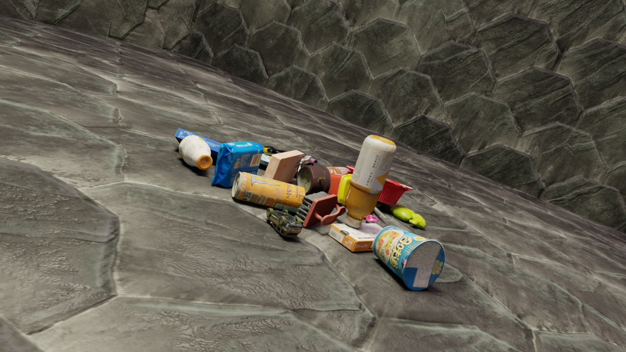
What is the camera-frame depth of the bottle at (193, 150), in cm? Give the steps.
Opposite edges: (195, 135), (195, 167)
Physical size across the line of sight ≈ 7.1 cm
Size in pixels = 167 − 135 = 32 px
Focal length ≈ 450 px
Depth = focal length × physical size ÷ size in pixels = 450 × 7.1 ÷ 32 = 99.8 cm
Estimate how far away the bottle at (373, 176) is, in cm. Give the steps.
Opposite edges: (382, 136), (352, 227)
Physical size across the line of sight ≈ 19.5 cm
Size in pixels = √((382 − 352)² + (227 − 136)²) = 96 px
Depth = focal length × physical size ÷ size in pixels = 450 × 19.5 ÷ 96 = 91.4 cm
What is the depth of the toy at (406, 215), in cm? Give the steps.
Opposite edges: (391, 208), (426, 224)
Physical size across the line of sight ≈ 10.5 cm
Size in pixels = √((426 − 391)² + (224 − 208)²) = 38 px
Depth = focal length × physical size ÷ size in pixels = 450 × 10.5 ÷ 38 = 124.3 cm
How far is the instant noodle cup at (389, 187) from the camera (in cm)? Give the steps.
Opposite edges: (346, 166), (412, 189)
Physical size across the line of sight ≈ 19.4 cm
Size in pixels = √((412 − 346)² + (189 − 166)²) = 70 px
Depth = focal length × physical size ÷ size in pixels = 450 × 19.4 ÷ 70 = 124.7 cm
